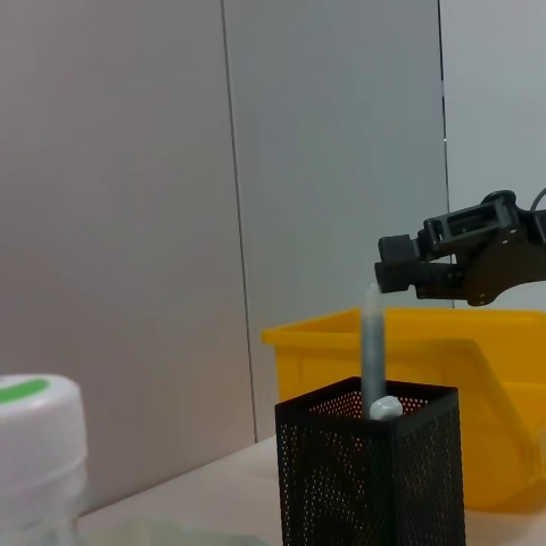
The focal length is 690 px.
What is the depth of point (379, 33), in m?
0.832
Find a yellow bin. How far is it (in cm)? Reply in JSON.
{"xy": [521, 383], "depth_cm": 57.2}
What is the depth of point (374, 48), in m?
0.826
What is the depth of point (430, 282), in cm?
43.3
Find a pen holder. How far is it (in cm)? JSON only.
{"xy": [362, 482], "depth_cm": 32.9}
